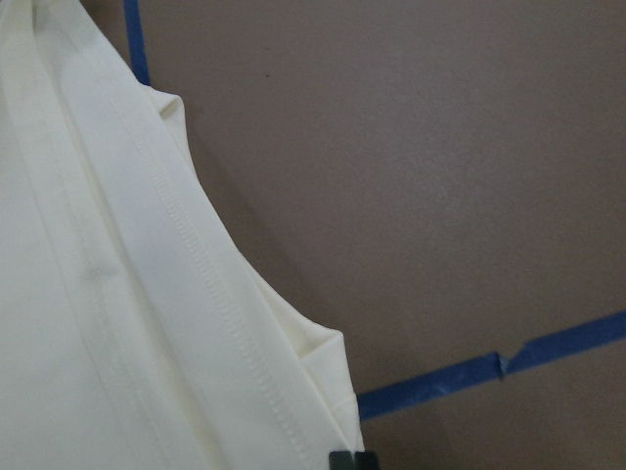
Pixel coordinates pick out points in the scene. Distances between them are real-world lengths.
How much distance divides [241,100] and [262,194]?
0.064m

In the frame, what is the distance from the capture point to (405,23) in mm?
260

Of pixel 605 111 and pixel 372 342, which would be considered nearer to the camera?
pixel 372 342

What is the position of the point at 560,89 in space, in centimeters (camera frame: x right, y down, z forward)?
(12.3, -7.2, 22.6)

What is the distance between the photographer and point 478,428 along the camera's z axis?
0.169 metres

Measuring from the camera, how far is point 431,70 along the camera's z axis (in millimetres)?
243

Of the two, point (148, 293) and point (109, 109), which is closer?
point (148, 293)

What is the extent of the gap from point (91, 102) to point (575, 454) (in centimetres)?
28.3

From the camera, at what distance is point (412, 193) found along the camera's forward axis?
0.215 metres

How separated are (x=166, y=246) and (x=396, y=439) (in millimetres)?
130

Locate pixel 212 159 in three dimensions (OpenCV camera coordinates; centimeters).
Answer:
(-5.4, -4.0, 24.2)

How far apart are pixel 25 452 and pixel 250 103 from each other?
0.649 feet

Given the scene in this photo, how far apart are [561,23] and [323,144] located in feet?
0.475

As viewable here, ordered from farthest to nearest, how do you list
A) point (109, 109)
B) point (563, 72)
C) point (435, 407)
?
point (109, 109), point (563, 72), point (435, 407)

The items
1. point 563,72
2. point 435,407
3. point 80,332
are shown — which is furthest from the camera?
point 563,72

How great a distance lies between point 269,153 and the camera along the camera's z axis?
23.8 centimetres

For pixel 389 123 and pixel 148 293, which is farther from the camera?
pixel 389 123

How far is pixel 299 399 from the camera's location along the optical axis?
0.172 m

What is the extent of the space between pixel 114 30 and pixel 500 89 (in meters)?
0.243

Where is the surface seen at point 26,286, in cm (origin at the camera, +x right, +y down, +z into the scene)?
(-14.1, 2.6, 22.1)

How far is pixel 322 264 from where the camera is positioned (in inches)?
8.15

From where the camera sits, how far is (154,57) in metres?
0.281

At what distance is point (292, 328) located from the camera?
19.2 cm
